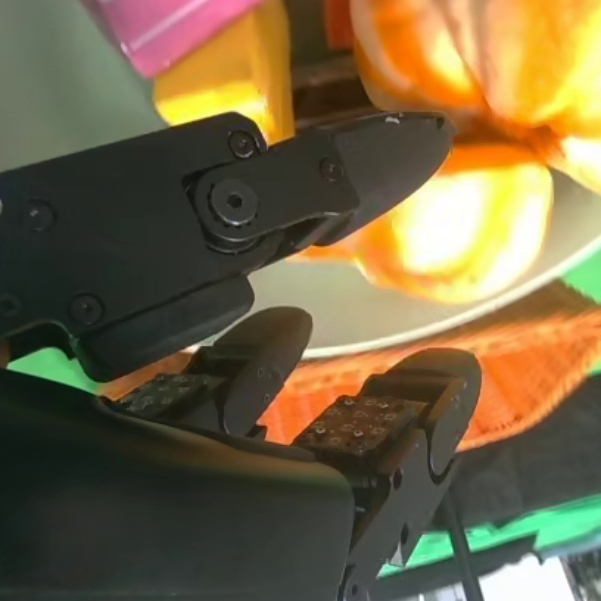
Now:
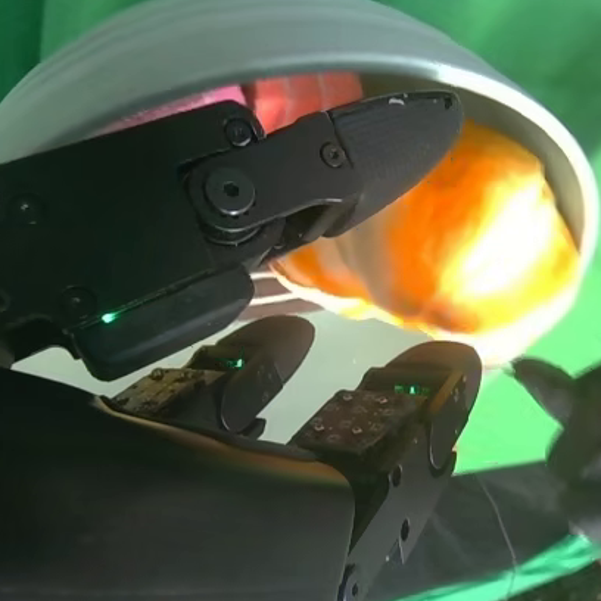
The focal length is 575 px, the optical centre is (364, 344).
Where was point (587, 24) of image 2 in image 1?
out of view
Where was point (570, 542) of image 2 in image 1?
out of view
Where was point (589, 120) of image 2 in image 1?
out of view
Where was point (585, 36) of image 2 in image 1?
out of view
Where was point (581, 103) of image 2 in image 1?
out of view
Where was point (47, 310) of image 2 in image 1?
on the gripper
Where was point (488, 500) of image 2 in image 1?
out of view
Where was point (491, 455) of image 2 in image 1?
out of view
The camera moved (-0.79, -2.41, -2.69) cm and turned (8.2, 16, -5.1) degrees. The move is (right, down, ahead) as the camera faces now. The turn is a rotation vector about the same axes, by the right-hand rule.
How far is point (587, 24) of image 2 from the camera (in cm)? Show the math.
In image 1: out of view, so can't triangulate
Depth ≈ 21.3 cm
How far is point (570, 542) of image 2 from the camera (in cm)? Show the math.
In image 1: out of view, so can't triangulate
Depth ≈ 108.1 cm
